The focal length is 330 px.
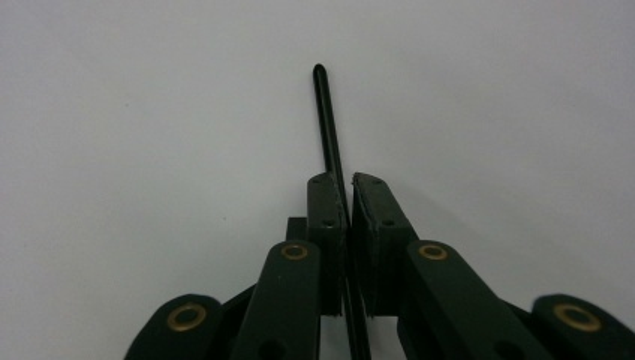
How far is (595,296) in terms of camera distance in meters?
0.10

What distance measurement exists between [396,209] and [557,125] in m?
0.09

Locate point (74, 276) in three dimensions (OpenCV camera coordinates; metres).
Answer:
(-0.080, 0.032, 0.107)

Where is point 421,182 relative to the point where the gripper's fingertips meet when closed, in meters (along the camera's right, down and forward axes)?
(0.029, -0.006, 0.005)

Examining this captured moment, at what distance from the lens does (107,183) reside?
11.8 cm

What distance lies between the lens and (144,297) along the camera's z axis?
105 millimetres

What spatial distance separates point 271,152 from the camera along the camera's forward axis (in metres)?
0.12

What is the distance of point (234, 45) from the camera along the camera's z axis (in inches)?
5.42

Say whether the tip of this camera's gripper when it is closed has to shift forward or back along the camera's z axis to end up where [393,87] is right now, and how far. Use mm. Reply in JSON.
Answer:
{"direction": "forward", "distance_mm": 19}

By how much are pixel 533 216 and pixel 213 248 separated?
11.2cm

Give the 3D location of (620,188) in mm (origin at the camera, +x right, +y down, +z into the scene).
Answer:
(110, 3, 117)

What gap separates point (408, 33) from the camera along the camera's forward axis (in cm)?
14.0

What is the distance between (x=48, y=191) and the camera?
0.12m

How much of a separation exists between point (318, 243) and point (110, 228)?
82 mm

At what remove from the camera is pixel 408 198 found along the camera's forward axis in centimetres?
11.6

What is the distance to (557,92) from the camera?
0.427 feet

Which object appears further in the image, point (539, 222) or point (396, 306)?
point (539, 222)

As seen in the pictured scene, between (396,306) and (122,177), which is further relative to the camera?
(122,177)

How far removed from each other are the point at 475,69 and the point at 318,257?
0.11 meters

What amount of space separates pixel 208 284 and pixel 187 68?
0.09 metres

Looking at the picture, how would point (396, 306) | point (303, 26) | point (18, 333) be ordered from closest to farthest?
point (396, 306)
point (18, 333)
point (303, 26)

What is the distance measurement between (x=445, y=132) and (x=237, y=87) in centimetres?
8.4

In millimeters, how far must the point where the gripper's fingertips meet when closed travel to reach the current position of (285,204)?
20

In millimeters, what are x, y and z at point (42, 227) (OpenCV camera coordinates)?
(-95, 17, 112)

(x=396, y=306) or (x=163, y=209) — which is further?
(x=163, y=209)

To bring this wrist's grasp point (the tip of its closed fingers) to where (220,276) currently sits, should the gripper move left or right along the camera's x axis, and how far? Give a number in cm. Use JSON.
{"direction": "left", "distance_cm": 4.0}

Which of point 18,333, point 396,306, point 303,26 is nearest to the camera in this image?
point 396,306
